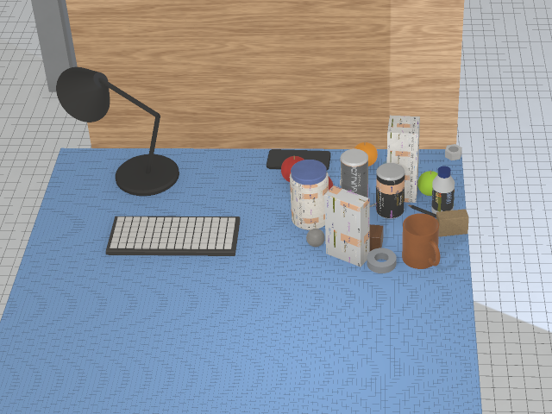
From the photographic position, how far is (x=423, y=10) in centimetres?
320.4

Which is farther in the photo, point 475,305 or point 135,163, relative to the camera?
point 475,305

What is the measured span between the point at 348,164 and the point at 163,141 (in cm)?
83.3

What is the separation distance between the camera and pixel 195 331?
8.623ft

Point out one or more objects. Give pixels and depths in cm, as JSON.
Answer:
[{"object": "can", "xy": [390, 191], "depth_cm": 283.4}]

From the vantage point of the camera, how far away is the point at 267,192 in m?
2.991

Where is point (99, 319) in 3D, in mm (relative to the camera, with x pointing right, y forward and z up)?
(-385, 2672, -246)

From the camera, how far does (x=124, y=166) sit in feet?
10.086

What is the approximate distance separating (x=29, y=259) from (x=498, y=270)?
1539 millimetres

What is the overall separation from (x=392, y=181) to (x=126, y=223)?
63.4 centimetres

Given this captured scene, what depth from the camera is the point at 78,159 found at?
3.134 m

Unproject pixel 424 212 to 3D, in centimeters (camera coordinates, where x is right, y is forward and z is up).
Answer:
(35.2, 289.6, -1.3)

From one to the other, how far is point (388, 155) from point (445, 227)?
21.4 centimetres

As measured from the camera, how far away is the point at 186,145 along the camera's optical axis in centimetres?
353.5

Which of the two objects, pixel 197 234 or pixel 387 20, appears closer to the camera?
pixel 197 234

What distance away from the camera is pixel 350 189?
2910 millimetres

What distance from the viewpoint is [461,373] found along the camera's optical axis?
2498 millimetres

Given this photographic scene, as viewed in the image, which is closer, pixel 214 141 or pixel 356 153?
pixel 356 153
